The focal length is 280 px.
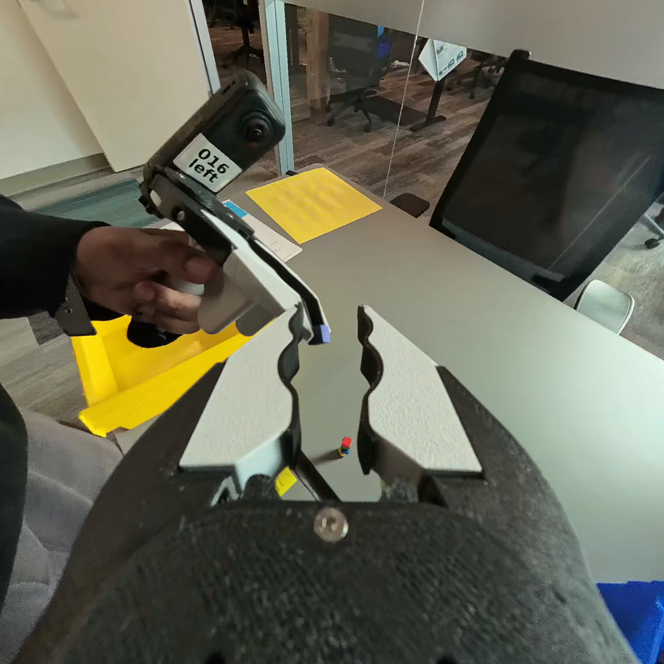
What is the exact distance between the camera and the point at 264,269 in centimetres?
15.8

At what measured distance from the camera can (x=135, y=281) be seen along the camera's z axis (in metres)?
0.198

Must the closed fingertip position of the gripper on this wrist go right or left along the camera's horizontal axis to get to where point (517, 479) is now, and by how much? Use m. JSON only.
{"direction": "right", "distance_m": 0.040}

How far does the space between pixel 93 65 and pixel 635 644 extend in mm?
3018

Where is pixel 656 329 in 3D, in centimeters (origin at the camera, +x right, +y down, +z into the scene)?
(174.8, -1.4, 150.1)

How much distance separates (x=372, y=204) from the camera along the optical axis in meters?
0.751

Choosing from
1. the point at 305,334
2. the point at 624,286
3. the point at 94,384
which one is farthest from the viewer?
the point at 624,286

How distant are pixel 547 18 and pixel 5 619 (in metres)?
1.601

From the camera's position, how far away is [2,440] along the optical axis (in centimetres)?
19.8

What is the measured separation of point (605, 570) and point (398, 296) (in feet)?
1.507

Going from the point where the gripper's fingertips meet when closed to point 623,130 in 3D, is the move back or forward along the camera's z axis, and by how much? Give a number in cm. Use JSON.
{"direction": "forward", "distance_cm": 45.3}

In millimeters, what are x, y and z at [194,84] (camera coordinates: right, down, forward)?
(-1067, -1916, 2158)

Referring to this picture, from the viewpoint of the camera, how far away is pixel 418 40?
8.324 ft

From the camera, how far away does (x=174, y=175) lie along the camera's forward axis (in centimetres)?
17.6

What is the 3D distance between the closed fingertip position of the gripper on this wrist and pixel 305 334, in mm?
22

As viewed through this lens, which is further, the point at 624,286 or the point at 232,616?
the point at 624,286

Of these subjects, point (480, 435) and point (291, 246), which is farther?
point (291, 246)

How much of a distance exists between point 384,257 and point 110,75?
2484mm

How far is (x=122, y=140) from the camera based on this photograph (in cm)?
206.6

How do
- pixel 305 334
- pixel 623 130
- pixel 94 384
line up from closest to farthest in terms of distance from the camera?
pixel 305 334 → pixel 94 384 → pixel 623 130

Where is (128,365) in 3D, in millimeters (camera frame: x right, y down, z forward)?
(-326, 53, 447)

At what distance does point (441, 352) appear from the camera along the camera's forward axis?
0.488 meters

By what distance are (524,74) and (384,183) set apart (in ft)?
5.656

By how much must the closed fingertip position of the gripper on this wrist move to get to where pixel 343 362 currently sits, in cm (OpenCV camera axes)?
(2.0, 6.5, 31.7)

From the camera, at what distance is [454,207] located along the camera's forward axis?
891mm

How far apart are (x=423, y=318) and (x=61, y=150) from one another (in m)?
2.840

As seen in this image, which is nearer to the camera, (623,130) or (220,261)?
(220,261)
